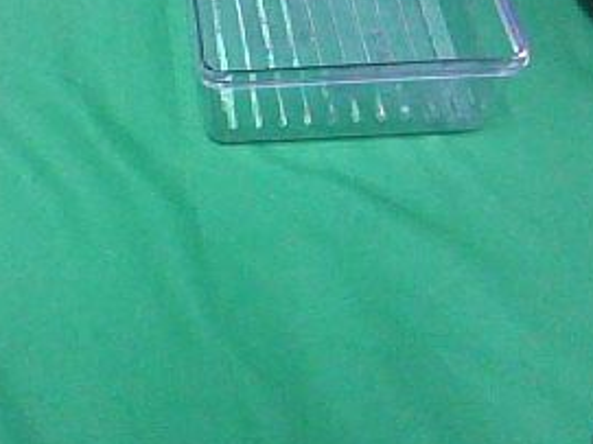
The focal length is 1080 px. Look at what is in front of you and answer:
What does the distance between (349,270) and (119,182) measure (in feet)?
0.330

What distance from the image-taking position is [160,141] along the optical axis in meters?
0.460

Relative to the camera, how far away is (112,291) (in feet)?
1.361

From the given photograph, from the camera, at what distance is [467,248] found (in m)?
0.446

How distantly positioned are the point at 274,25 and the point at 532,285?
16.8 centimetres

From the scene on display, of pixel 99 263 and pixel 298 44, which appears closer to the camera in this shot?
pixel 99 263

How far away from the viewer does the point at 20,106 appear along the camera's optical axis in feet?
1.519

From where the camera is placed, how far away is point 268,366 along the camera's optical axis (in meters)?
0.405

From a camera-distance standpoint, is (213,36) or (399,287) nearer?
(399,287)

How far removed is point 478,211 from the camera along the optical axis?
1.502 ft

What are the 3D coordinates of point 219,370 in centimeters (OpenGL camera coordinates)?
(-2.8, -5.4, -40.2)

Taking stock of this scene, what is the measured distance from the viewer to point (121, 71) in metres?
0.481

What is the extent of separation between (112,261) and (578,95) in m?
0.225

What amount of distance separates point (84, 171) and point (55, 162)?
13 mm

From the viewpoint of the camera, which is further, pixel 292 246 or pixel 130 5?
pixel 130 5

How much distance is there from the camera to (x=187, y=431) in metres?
0.387

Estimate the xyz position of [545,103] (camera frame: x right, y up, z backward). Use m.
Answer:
(0.110, 0.053, -0.497)

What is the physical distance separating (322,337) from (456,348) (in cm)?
4.9

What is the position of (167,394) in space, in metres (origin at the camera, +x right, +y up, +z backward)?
(-0.047, -0.062, -0.394)

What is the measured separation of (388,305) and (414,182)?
6.2 centimetres

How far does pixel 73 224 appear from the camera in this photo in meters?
0.430
